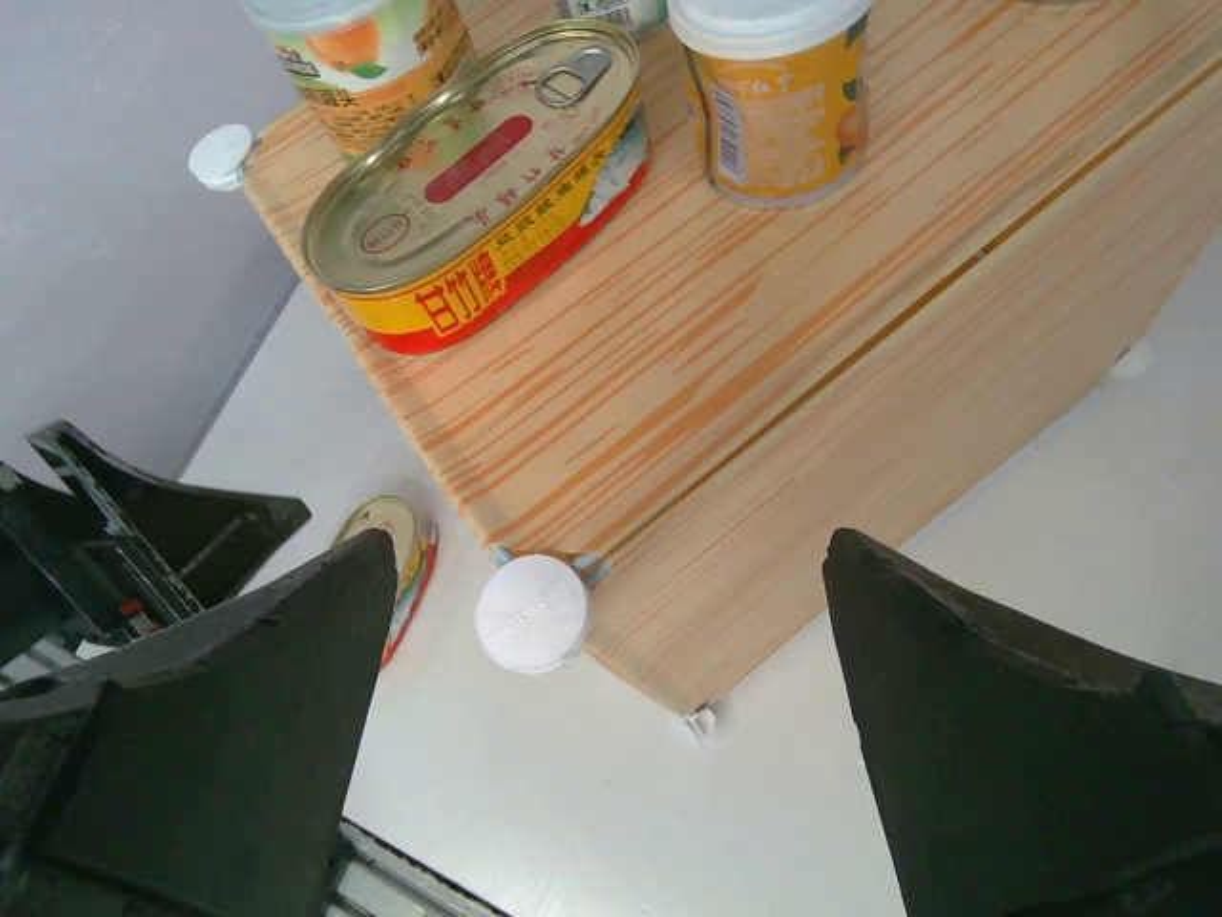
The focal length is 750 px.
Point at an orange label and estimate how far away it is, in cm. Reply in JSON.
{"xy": [778, 119], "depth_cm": 24.4}
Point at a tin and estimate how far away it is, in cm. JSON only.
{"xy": [516, 163], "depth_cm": 26.9}
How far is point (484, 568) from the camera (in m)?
0.59
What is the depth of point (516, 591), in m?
0.23
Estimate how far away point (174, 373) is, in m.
0.75
